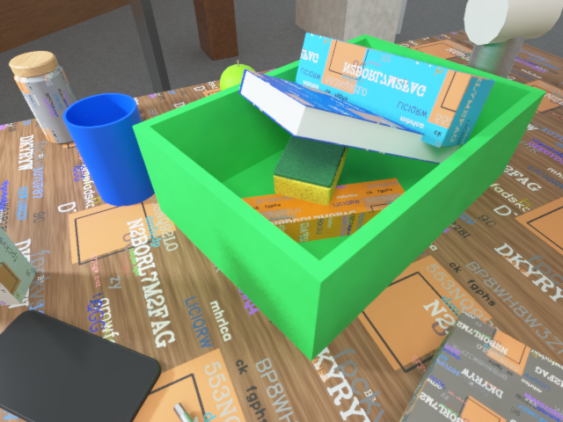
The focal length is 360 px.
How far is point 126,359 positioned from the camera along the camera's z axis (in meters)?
0.311

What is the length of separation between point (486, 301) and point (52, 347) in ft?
1.331

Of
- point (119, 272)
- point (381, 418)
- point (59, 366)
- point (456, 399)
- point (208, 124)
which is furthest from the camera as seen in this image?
point (208, 124)

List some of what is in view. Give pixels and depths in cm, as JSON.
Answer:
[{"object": "sponge", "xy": [309, 170], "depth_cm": 38.5}, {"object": "jar", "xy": [45, 91], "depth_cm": 49.7}, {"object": "box", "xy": [397, 88], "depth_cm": 37.0}, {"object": "book", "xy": [335, 120], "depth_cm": 30.8}]

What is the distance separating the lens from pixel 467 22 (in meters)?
0.510

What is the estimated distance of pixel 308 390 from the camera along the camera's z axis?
0.299 metres

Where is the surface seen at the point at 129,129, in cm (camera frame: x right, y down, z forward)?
(-16.9, -9.1, 40.4)

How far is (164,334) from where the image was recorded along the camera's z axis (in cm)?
33.5

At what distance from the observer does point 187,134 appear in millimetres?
407

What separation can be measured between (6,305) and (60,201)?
15.1 cm

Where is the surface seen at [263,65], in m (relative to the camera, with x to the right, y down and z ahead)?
(-0.138, -1.116, 2.779)

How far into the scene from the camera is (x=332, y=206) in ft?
1.307

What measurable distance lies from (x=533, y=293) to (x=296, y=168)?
0.271 m

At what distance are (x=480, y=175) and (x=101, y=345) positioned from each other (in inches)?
16.56

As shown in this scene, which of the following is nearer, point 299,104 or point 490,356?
point 490,356

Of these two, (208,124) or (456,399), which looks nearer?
(456,399)

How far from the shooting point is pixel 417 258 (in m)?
0.395

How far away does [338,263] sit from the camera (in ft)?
0.797
